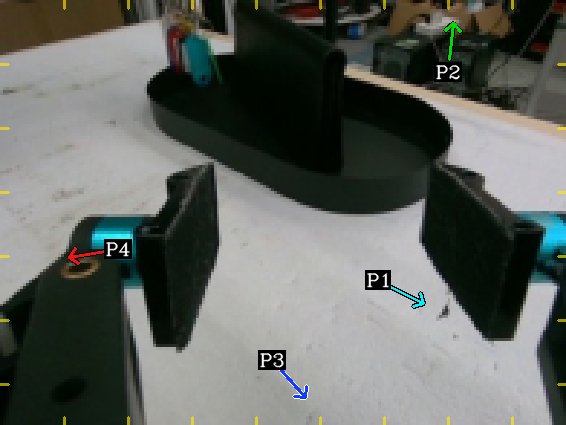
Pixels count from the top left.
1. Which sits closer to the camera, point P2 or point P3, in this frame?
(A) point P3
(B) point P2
(A)
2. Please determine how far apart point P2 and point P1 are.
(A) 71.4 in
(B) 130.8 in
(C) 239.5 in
(A)
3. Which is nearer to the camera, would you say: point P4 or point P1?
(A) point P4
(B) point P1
(A)
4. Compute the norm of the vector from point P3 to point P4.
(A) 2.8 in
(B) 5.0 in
(B)
